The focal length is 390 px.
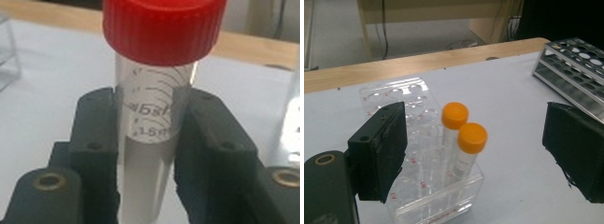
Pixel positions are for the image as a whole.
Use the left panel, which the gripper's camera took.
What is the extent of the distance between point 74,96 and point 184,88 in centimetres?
31.4

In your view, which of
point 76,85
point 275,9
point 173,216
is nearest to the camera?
point 173,216

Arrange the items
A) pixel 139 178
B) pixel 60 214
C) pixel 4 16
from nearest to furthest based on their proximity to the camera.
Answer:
1. pixel 60 214
2. pixel 139 178
3. pixel 4 16

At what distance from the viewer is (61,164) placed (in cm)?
8.2

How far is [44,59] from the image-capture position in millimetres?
435

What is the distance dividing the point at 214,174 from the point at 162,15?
0.034 metres

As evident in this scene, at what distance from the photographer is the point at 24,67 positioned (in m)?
0.424

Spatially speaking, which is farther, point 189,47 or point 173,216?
point 173,216

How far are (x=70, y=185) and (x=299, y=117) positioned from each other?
20.3cm

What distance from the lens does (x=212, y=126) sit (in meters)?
0.086

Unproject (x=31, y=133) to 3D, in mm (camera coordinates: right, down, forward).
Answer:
(-105, 19, 339)

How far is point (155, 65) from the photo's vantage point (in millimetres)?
70

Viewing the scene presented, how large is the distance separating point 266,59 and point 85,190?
1.410ft

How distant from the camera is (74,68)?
0.422 m

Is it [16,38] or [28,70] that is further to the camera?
[16,38]

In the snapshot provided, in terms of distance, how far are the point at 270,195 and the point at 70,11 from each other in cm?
56.0

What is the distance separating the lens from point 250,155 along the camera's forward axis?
0.078 m

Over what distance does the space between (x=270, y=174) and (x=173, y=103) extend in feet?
0.077

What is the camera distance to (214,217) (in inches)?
3.19

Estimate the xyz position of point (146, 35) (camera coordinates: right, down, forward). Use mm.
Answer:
(-1, -12, 63)

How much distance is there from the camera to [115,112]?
90mm

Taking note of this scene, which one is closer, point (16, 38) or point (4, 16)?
point (4, 16)

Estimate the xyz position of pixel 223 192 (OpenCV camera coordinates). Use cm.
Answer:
(1.5, 1.6, 7.9)
